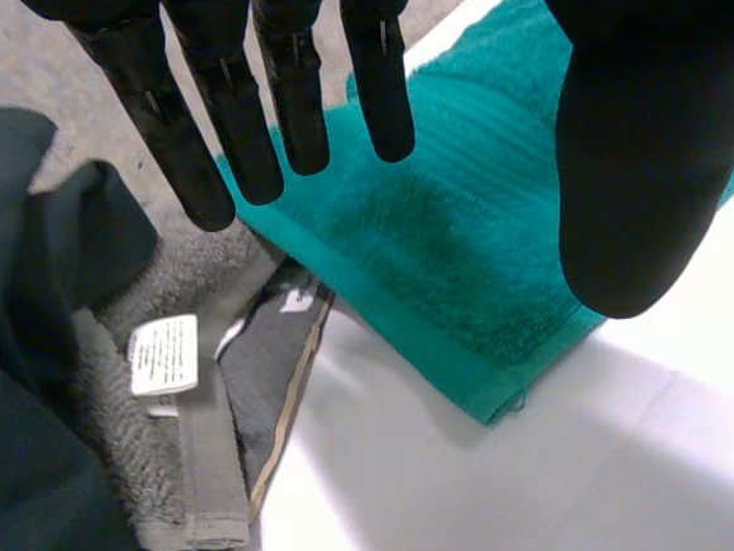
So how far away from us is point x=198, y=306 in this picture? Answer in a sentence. From the look of it, point x=198, y=306 is 233 mm from the camera.
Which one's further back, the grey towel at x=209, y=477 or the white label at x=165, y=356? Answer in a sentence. Checking the grey towel at x=209, y=477 against the white label at x=165, y=356, the farther from the camera turns out to be the white label.
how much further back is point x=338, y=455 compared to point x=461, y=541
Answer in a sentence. The depth of point x=338, y=455 minus the depth of point x=461, y=541 comes out to 43 mm.
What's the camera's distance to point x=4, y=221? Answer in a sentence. The camera is separated from point x=4, y=221 by 156 mm.
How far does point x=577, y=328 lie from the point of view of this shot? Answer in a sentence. Seen from the camera, point x=577, y=328 lies at a depth of 144 mm.
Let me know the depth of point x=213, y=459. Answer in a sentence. The distance from the camera to point x=213, y=459 is 175 mm.
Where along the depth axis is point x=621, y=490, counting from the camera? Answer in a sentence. The camera depth at point x=621, y=490 is 109 mm.
